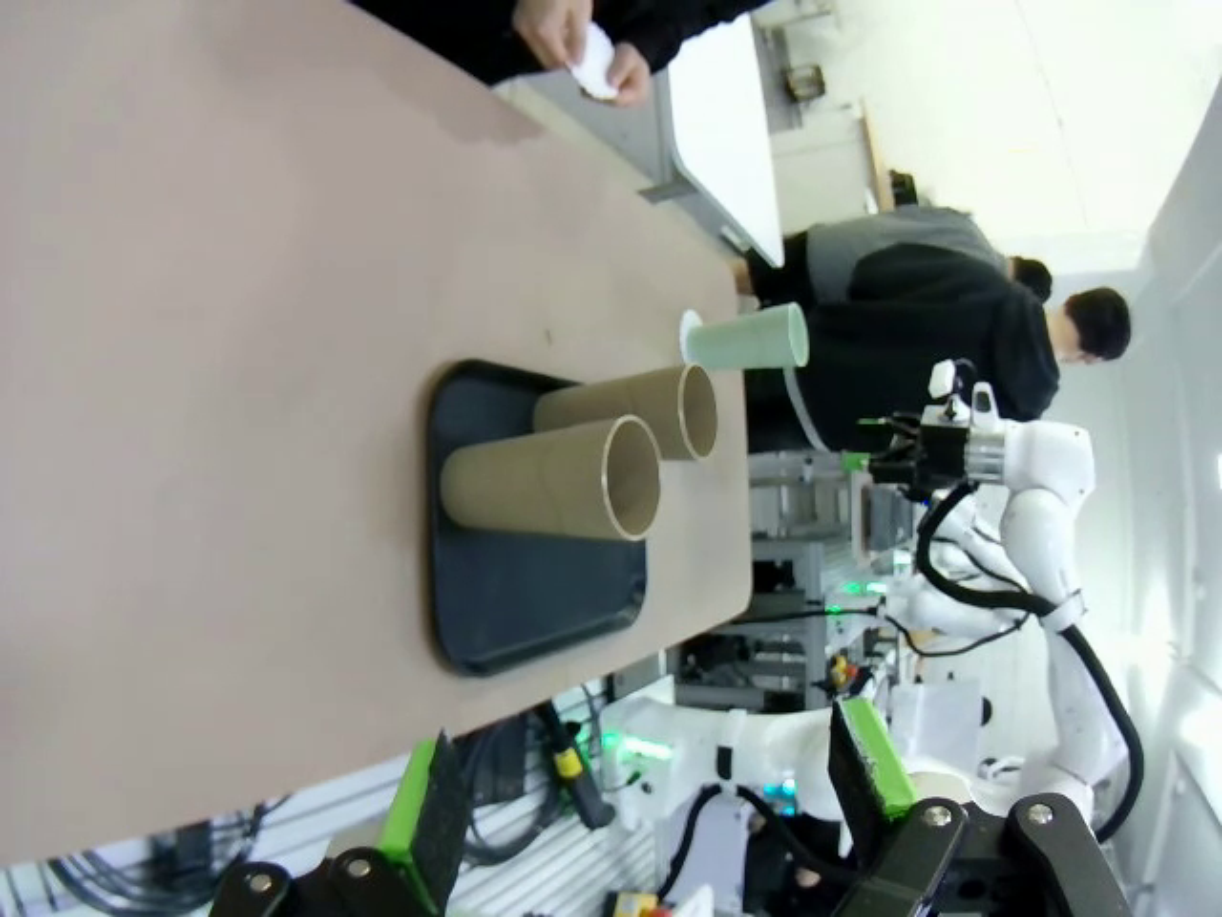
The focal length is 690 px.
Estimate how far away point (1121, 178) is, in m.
3.21
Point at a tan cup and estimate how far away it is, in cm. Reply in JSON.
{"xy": [579, 482], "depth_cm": 45.7}
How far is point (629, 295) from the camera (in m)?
0.81
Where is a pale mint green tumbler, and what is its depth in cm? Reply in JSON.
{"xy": [770, 339], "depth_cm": 89.7}
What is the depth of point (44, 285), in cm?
26.5
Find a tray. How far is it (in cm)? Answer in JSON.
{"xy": [516, 597], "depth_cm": 61.0}
